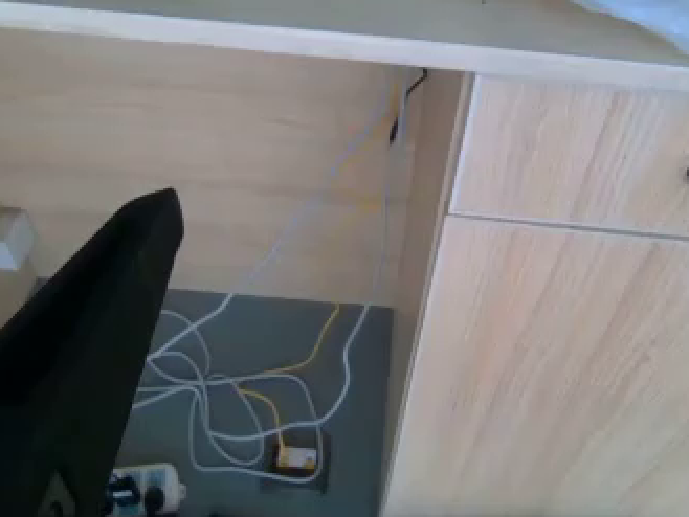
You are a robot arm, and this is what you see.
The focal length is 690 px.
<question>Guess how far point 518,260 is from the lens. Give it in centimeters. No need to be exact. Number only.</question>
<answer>55</answer>
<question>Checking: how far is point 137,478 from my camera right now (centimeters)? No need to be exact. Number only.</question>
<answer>121</answer>
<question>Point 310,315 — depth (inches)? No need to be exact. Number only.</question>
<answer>56</answer>
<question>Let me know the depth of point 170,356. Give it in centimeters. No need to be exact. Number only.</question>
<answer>137</answer>
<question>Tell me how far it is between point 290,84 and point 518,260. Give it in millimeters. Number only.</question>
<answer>587</answer>
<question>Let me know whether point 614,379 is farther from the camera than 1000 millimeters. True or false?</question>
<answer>false</answer>
